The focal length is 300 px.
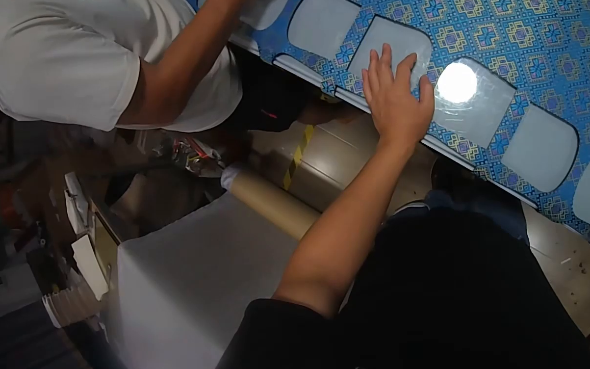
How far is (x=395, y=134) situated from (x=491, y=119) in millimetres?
168

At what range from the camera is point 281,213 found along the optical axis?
1.49 m

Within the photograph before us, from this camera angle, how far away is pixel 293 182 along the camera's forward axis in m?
1.64

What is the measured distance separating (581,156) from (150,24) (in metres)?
0.80

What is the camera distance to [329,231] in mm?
400

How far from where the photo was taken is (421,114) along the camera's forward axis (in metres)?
0.41

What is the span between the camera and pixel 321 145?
1.55 meters

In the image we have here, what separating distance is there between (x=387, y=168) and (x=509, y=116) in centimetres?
22.2

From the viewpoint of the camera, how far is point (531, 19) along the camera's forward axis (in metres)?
0.33

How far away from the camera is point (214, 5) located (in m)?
0.42

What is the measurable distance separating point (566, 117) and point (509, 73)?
0.423 feet

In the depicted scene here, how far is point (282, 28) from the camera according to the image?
0.54 meters

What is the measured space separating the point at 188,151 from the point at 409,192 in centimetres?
118.1

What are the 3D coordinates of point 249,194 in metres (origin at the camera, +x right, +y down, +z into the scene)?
(-0.238, 0.054, 1.557)

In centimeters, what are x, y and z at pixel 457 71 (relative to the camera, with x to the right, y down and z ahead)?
(86.9, -60.6, 138.1)

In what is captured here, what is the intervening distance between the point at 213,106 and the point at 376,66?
385 millimetres

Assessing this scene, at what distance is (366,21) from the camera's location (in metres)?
0.46

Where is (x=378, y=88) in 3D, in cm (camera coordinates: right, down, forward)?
(13.0, -15.0, 44.4)
